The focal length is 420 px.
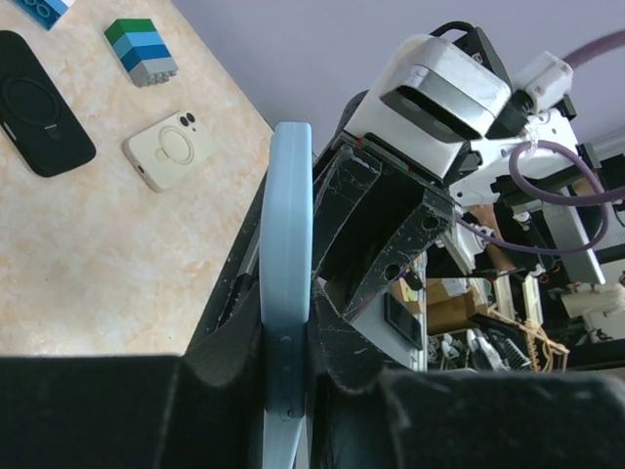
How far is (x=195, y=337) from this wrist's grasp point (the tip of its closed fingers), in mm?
395

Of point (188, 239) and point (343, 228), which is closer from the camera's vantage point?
point (343, 228)

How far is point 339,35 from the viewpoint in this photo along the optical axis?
73.9cm

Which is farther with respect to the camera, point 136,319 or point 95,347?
point 136,319

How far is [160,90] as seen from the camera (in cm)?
59.0

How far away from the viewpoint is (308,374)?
10.5cm

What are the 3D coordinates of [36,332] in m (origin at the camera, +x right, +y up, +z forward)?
(-0.244, -0.087, 0.356)

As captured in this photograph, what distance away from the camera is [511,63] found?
28.50 inches

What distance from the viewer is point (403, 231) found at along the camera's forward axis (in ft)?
0.719

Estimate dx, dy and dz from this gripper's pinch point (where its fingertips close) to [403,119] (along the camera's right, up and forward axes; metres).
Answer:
(0.055, 0.078, 0.070)

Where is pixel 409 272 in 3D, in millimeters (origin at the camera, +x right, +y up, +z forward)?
(245, -95, 1088)

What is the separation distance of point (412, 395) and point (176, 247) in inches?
20.38

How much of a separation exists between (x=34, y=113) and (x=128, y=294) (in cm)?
20.8

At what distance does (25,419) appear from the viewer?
0.030m

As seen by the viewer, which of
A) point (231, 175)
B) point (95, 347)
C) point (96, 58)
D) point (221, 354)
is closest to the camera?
point (221, 354)

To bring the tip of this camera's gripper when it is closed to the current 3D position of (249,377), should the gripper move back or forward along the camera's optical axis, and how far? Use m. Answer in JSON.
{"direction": "back", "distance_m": 0.083}

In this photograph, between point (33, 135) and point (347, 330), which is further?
point (33, 135)

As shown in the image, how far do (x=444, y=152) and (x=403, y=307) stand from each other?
83.2 cm

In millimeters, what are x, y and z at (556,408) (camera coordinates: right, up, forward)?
(19, -13, 33)

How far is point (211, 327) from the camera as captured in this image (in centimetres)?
53.4

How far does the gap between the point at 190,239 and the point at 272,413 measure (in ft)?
1.526

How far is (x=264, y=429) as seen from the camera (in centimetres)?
11.0

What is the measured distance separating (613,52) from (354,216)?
70.6 cm

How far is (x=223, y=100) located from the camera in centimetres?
71.2

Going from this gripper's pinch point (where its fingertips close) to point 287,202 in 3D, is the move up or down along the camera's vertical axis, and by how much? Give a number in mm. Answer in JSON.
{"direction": "up", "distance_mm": 27}

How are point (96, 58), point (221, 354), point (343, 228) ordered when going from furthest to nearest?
1. point (96, 58)
2. point (343, 228)
3. point (221, 354)

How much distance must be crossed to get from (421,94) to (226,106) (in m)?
0.596
